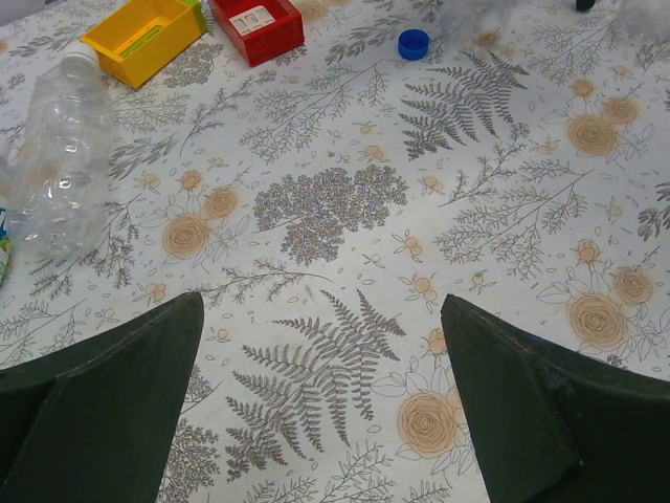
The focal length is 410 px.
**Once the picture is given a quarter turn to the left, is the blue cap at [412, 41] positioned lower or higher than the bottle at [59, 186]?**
Higher

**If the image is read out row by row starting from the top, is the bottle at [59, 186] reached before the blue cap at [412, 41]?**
No

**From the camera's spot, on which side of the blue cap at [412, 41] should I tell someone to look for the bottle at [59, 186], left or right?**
Left

